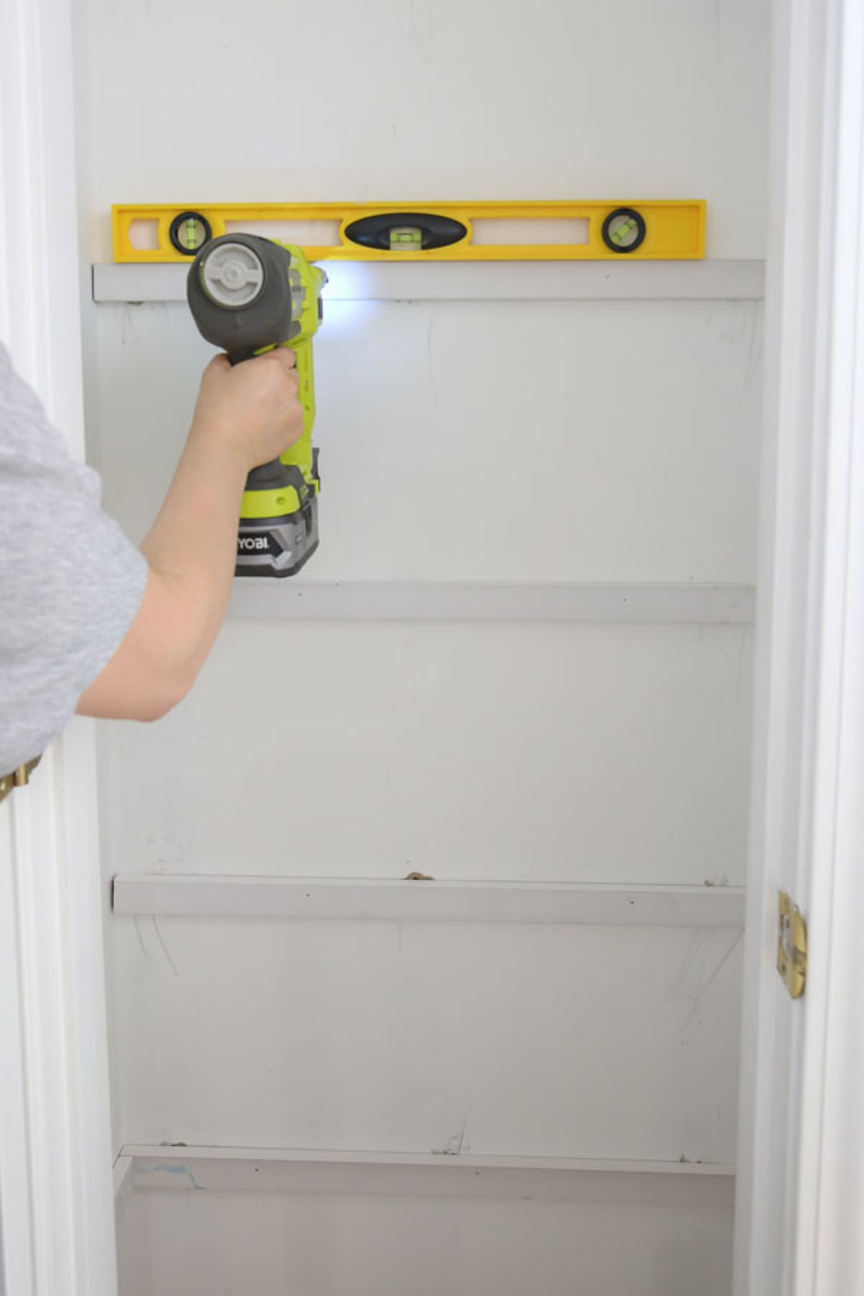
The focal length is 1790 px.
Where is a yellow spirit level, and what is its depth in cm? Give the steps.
Position in the image: (424, 231)
Edges: (117, 231), (704, 231)
Apparent span = 704 - 117 = 587 px
True span ≈ 60.5 cm
Distance = focal length · true span / apparent span = 1790 · 60.5 / 587 = 184.5 cm
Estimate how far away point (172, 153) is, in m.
1.854
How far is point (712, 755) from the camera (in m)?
1.938
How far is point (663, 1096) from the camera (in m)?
1.992
